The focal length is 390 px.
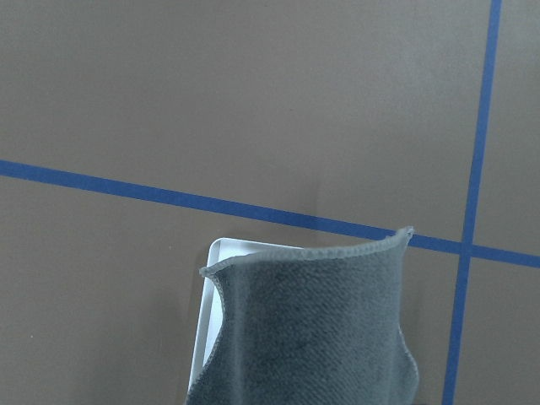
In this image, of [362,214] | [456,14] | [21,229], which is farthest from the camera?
[456,14]

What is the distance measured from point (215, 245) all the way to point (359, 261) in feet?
0.442

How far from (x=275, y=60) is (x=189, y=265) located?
0.166 metres

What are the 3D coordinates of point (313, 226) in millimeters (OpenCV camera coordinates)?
(33, 17, 298)

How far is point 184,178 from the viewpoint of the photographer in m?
0.282

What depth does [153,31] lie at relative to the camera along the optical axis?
0.926 ft

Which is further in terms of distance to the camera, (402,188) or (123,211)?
(402,188)

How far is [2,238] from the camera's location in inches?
10.14

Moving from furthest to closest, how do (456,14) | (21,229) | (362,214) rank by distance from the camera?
1. (456,14)
2. (362,214)
3. (21,229)

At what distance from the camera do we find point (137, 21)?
280mm

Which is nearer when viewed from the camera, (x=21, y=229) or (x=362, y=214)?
(x=21, y=229)

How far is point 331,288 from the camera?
17.2 cm

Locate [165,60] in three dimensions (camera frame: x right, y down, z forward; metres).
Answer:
(-0.075, -0.104, 0.283)

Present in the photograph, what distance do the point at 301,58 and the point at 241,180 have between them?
10.6 cm

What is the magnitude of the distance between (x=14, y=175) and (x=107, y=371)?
0.146m

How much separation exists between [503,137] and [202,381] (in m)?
0.307

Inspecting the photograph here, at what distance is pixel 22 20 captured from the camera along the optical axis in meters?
0.266

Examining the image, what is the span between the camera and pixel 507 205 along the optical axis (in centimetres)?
33.2

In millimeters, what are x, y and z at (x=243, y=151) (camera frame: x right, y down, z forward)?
(-20, -39, 291)

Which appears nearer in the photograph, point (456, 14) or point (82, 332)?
point (82, 332)

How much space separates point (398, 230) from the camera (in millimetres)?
310

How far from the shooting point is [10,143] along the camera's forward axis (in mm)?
261

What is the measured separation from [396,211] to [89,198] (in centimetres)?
22.8
